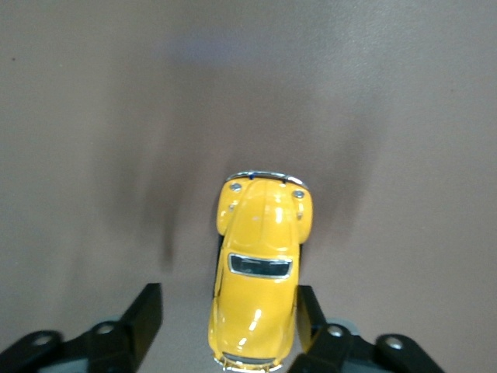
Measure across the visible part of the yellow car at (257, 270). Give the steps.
Physical size ~ 3.9 cm
Endpoints: (217, 268), (298, 274)
Size in the image = sqrt((298 - 217)**2 + (274 - 268)**2) = 81 px
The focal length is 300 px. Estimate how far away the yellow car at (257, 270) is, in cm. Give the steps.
Distance = focal length * physical size / size in the image = 300 * 3.9 / 81 = 14.4 cm
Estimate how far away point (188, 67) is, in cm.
15.6
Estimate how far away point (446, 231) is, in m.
0.17
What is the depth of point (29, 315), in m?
0.18
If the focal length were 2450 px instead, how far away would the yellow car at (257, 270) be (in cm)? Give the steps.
Distance = focal length * physical size / size in the image = 2450 * 3.9 / 81 = 118.0 cm
